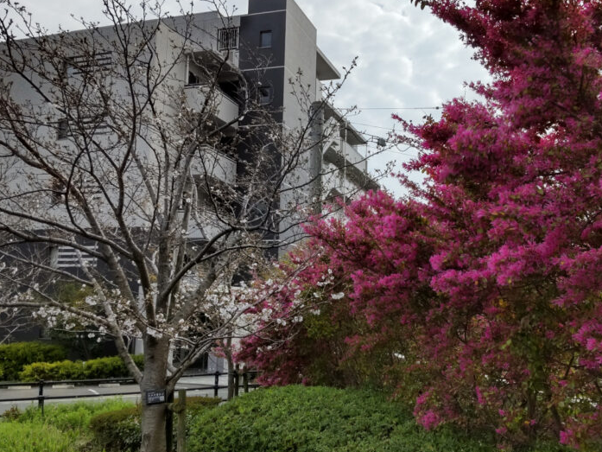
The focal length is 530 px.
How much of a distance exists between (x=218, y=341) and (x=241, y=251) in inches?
82.4

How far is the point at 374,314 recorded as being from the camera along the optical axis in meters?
5.16

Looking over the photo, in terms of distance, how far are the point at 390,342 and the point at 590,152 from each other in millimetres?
3694

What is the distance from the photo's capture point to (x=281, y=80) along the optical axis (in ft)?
65.2

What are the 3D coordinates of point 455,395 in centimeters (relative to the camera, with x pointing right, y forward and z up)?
(140, 467, -154)

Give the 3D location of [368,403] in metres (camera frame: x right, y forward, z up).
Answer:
(0.77, 5.94, -2.01)

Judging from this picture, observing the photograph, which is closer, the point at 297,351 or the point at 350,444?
the point at 350,444

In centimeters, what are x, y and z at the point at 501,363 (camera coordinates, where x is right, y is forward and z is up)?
(149, 381, -103)

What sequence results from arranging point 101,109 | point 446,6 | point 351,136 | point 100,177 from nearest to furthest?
point 446,6 < point 101,109 < point 100,177 < point 351,136

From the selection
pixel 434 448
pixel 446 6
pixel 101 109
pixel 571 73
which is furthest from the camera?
pixel 101 109

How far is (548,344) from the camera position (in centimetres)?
350

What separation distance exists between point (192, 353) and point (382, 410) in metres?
2.09

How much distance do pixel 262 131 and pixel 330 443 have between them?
8718 mm

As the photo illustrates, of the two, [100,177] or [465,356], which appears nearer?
[465,356]

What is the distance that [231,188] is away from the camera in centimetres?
729

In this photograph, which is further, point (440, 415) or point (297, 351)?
point (297, 351)

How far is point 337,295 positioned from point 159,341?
2026 millimetres

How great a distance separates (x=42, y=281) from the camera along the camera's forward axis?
14900 millimetres

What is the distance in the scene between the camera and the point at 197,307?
6432mm

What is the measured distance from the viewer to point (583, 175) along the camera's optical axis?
286cm

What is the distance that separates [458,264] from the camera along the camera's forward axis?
163 inches

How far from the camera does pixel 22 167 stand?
13.6 meters

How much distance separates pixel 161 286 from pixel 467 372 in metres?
3.25
